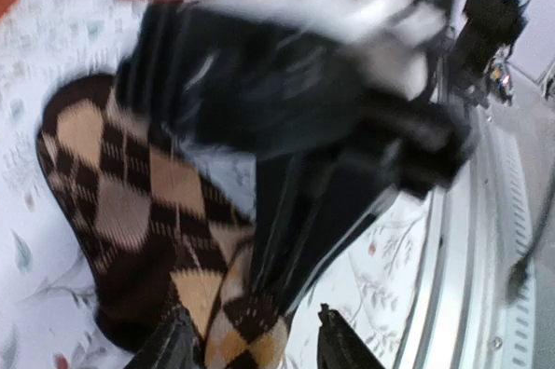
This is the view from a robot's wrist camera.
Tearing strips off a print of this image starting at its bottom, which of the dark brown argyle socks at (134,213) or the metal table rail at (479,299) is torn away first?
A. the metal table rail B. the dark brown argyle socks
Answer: A
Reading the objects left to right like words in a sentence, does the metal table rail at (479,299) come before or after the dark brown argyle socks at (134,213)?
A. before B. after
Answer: B
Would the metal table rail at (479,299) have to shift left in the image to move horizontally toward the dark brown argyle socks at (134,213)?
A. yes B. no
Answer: A
